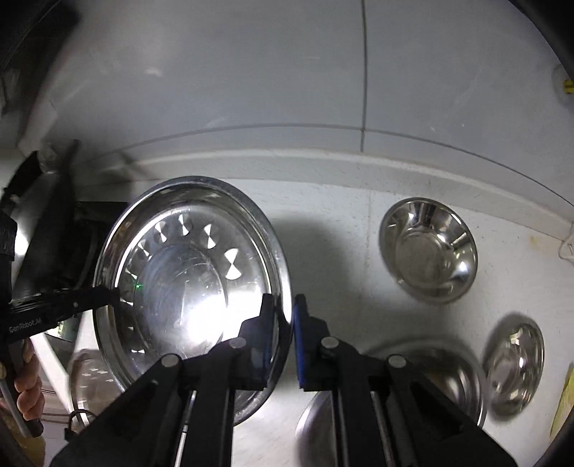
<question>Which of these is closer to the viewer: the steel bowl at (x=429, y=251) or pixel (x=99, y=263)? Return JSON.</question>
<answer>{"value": "pixel (x=99, y=263)"}</answer>
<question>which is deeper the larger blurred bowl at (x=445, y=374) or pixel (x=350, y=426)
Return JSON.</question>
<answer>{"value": "larger blurred bowl at (x=445, y=374)"}</answer>
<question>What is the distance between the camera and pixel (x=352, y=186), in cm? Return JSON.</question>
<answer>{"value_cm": 29.9}</answer>
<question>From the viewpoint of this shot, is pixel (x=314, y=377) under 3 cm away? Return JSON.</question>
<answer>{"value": false}</answer>
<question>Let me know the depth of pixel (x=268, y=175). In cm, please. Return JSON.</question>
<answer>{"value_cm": 32.5}</answer>
